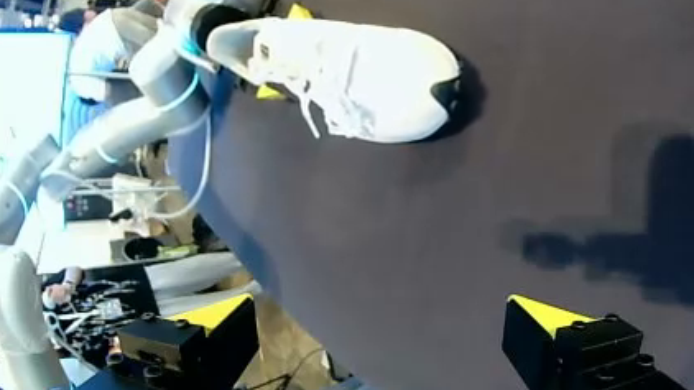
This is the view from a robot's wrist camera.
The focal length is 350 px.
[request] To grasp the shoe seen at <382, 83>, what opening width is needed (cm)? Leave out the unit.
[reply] 9.5
